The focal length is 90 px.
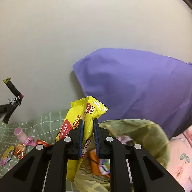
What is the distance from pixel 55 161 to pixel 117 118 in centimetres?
25.7

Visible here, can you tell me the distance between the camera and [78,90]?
0.368 meters

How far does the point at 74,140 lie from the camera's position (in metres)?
0.076

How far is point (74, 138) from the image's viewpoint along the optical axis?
0.079 meters

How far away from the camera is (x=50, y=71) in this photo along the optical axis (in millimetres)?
303

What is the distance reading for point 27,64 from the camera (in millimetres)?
260

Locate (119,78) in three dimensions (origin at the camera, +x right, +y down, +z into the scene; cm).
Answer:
(7.2, -5.3, 27.1)

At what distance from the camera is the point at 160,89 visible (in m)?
0.283

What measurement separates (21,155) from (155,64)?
2.139 ft

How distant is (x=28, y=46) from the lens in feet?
0.755

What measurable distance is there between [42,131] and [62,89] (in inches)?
8.12

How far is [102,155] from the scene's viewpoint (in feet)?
0.209

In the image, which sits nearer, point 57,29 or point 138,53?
point 57,29

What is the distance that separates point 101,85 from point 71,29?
23.0 centimetres

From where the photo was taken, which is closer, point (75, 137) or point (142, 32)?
point (75, 137)

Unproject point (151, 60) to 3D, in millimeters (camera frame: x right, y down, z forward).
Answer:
(231, -146, 302)

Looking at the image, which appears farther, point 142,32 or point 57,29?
point 142,32
